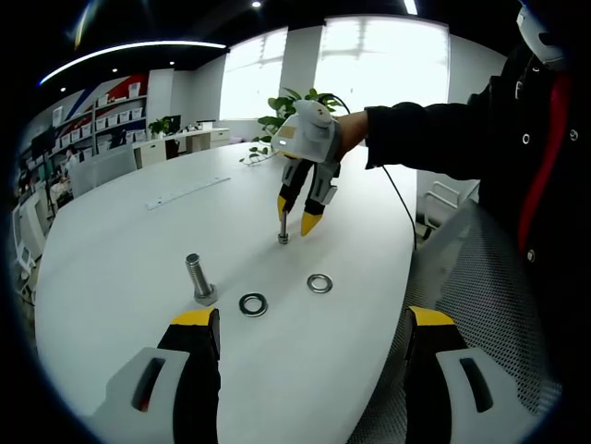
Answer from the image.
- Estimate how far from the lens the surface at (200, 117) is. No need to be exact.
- approximately 411 cm
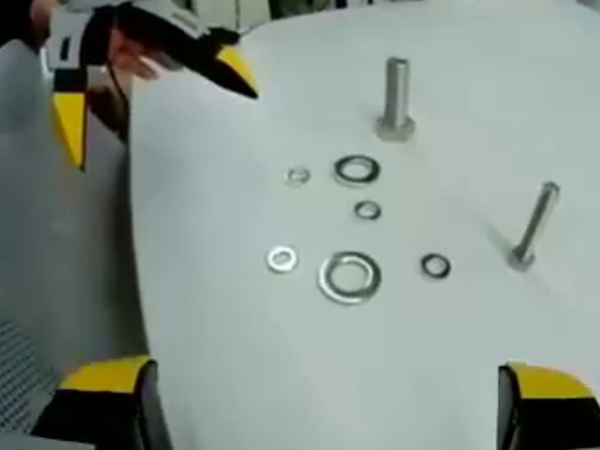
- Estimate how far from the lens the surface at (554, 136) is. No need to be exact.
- approximately 29 cm
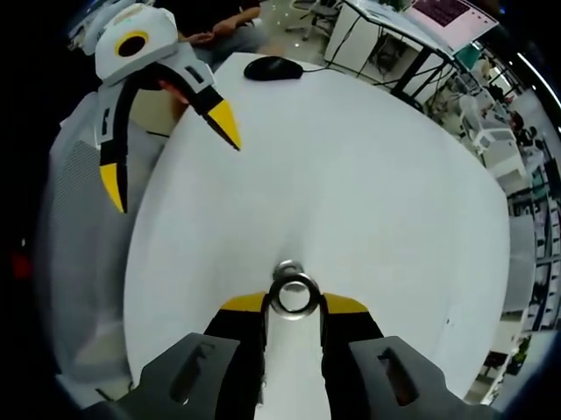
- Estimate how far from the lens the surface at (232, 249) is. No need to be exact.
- approximately 21 cm
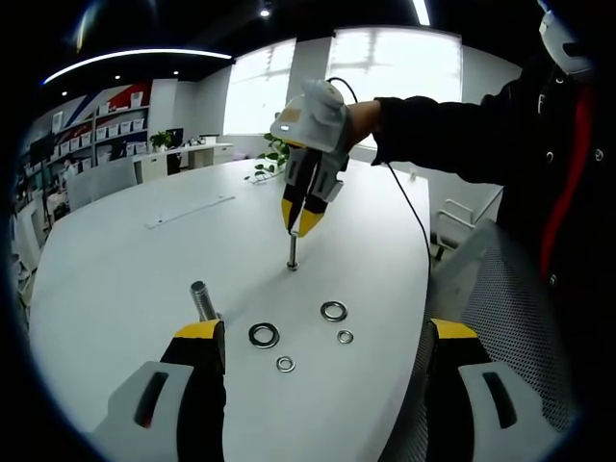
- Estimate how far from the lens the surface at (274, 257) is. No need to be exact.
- approximately 35 cm
